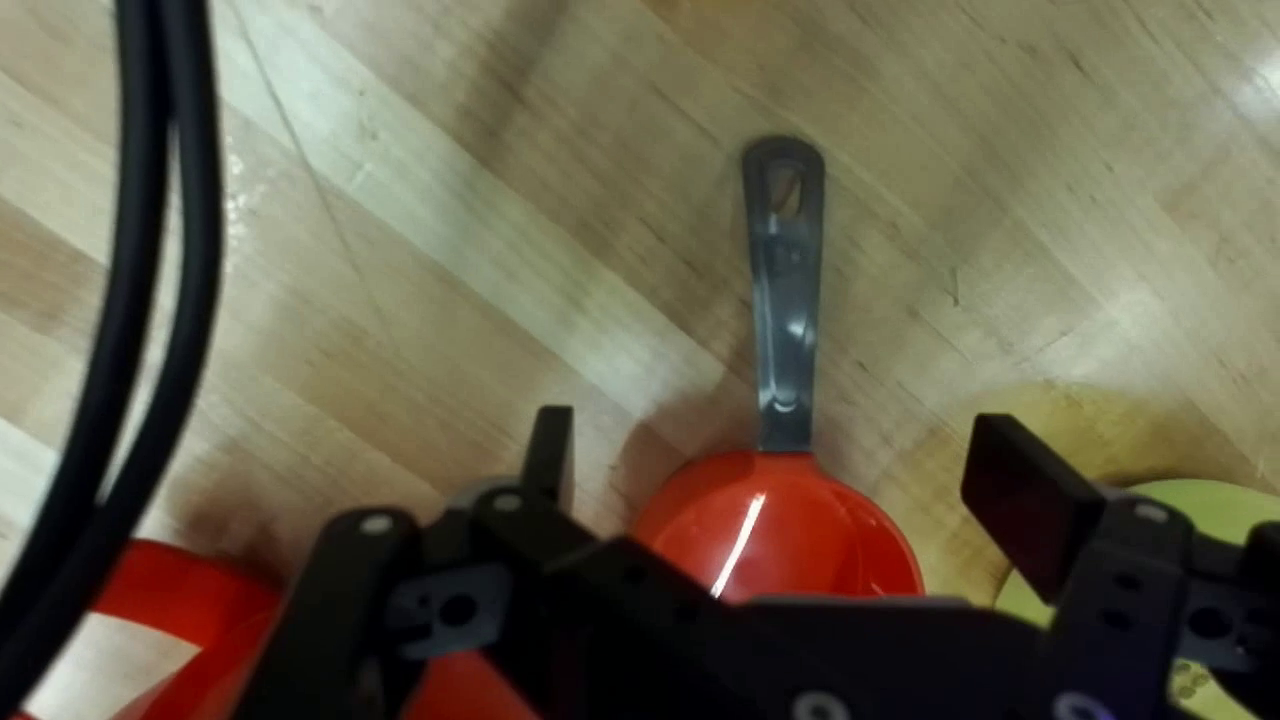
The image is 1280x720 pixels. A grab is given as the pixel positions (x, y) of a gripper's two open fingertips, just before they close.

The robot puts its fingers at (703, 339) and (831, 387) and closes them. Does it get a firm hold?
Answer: Yes

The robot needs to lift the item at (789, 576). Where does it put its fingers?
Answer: [[633, 457], [895, 509]]

